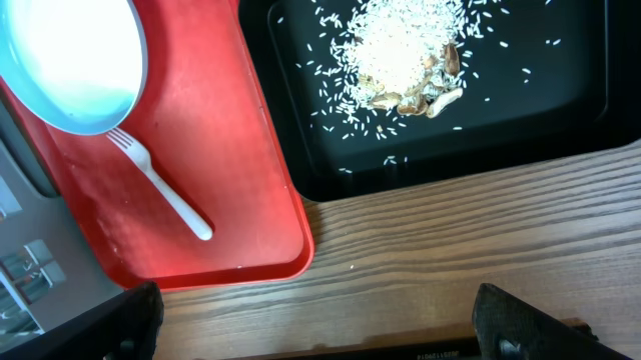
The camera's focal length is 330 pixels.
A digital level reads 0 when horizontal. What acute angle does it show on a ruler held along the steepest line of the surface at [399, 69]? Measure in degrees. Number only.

5

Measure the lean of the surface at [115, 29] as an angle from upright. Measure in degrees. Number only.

87

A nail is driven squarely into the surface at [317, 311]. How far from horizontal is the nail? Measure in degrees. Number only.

90

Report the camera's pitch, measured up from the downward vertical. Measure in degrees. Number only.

24

